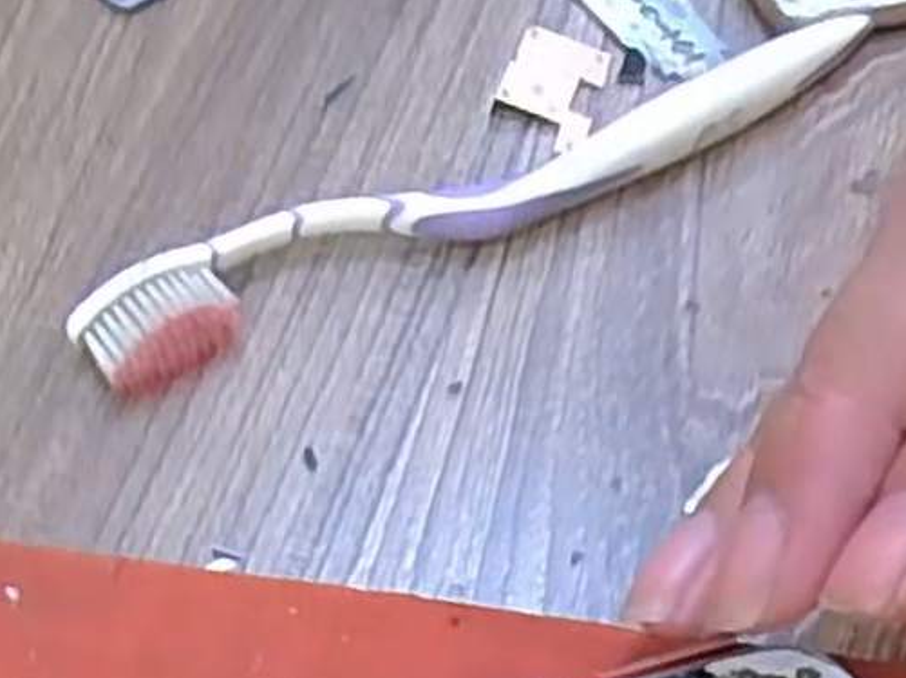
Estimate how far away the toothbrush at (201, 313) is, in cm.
28.0
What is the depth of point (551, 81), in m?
0.30
